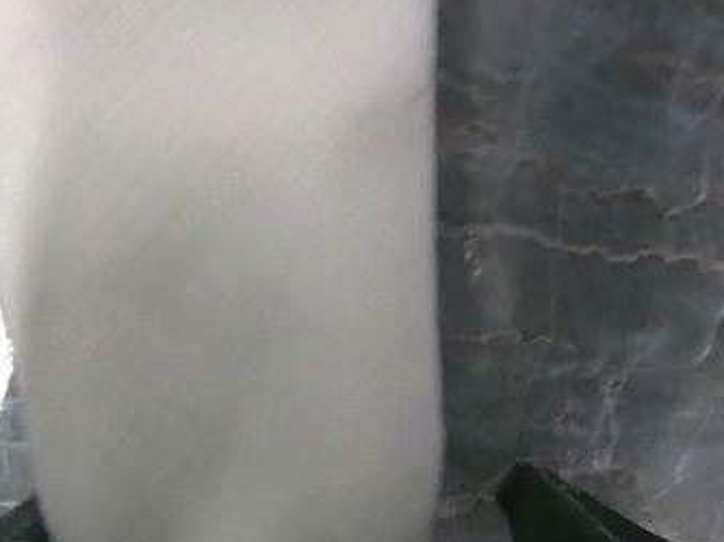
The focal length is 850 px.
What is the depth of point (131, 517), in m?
0.122
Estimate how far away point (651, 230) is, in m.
0.136
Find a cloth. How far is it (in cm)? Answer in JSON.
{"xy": [198, 42], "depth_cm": 10.6}
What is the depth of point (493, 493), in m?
0.154
